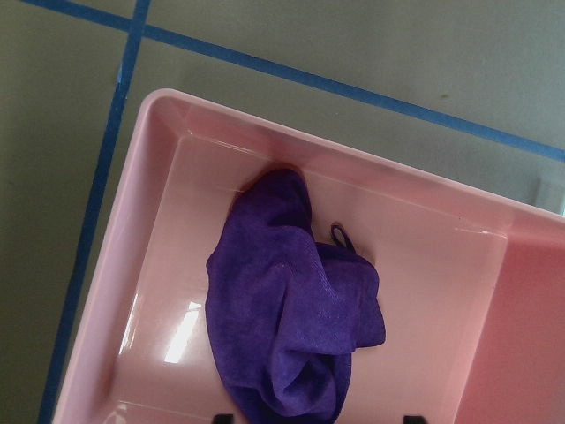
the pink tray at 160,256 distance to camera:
32.6 cm
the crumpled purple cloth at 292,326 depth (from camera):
27.2 cm
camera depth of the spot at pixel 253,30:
33.0 cm
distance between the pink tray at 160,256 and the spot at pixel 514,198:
31.5 cm
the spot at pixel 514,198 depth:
37.1 cm
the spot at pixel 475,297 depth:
36.5 cm
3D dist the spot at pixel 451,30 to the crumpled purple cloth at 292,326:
28.4 cm
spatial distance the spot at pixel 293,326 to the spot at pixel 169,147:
15.9 cm
